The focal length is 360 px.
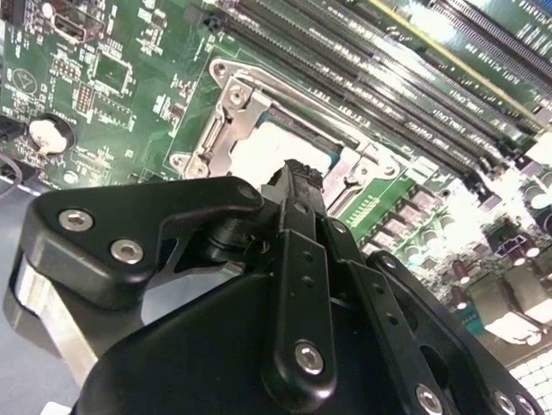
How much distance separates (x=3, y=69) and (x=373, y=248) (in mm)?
213

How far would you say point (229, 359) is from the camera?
63 millimetres

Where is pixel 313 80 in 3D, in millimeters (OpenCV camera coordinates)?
(16, -55, 155)

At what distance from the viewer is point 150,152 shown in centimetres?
18.9

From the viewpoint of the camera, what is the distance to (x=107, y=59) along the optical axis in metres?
0.163

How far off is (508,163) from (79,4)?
0.197m

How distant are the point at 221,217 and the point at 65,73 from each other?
130mm

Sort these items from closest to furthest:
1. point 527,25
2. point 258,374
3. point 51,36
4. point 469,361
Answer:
point 258,374 → point 469,361 → point 527,25 → point 51,36

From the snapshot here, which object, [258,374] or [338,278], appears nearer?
[258,374]

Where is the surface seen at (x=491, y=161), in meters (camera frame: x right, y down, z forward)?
(0.097, -0.021, 0.161)

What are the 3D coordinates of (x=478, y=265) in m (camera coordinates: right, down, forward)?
(0.115, 0.033, 0.202)

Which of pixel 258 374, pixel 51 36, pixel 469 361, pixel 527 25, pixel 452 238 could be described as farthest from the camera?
pixel 452 238

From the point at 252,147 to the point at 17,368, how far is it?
13.9cm

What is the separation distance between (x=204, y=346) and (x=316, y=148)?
122 millimetres

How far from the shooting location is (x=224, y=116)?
166 millimetres

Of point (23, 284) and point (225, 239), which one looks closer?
point (23, 284)

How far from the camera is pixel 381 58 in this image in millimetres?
146

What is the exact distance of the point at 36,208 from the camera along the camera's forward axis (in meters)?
0.067

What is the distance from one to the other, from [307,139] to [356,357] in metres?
0.110

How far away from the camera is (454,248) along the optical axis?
7.86 inches

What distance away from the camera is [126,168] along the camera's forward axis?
0.648 feet

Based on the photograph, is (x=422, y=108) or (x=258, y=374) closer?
(x=258, y=374)

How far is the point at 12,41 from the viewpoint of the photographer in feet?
0.539
